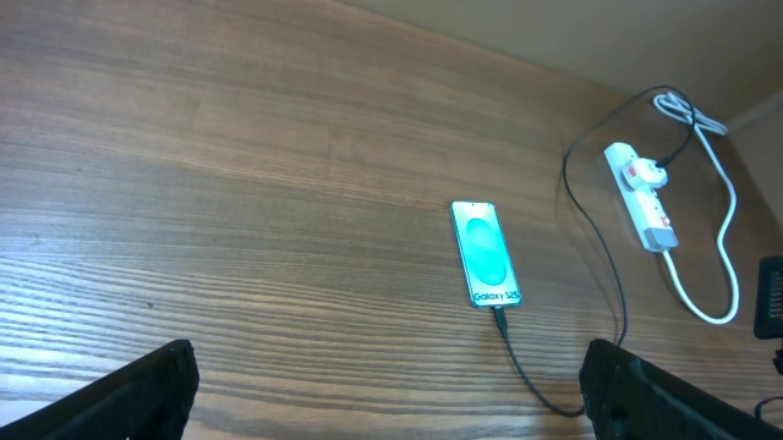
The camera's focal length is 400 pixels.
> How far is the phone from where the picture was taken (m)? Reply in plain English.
Around 0.487 m.
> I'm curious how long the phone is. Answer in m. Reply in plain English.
Maybe 0.141 m.
